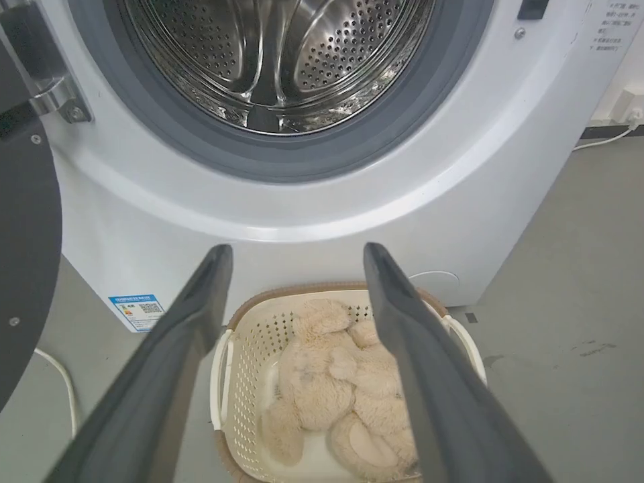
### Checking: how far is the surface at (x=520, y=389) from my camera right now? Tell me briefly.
It's 52.5 centimeters away.

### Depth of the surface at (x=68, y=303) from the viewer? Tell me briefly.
The depth is 62.1 centimeters.

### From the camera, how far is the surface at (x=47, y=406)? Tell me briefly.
Around 50.1 centimeters.

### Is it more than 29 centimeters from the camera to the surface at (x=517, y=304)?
Yes

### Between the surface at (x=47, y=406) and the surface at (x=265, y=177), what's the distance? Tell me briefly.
Roughly 52.8 centimeters.

